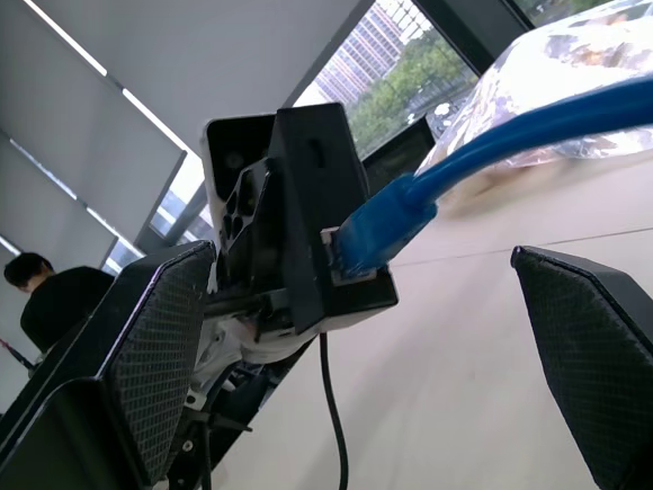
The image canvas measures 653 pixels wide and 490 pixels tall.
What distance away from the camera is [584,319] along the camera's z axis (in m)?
0.08

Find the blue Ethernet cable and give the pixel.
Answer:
(556, 122)

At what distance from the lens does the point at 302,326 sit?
0.14 metres

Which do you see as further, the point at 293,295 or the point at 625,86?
the point at 293,295

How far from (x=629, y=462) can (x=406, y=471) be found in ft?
0.90

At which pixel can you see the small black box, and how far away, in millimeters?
(310, 195), 125 millimeters

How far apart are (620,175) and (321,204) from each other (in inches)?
13.88

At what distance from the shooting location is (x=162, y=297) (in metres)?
0.07

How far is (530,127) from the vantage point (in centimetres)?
6.5

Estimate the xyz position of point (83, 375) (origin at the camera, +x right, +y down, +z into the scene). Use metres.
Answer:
(-0.031, 0.017, 0.057)

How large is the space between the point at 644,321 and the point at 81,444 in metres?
0.08

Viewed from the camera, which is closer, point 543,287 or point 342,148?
point 543,287

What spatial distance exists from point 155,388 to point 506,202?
485 mm

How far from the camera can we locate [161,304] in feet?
0.24

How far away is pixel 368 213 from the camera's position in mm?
98

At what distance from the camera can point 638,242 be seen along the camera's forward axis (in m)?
0.30

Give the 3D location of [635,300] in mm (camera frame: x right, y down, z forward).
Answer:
(50, 9, 71)

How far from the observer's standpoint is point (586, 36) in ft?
1.41
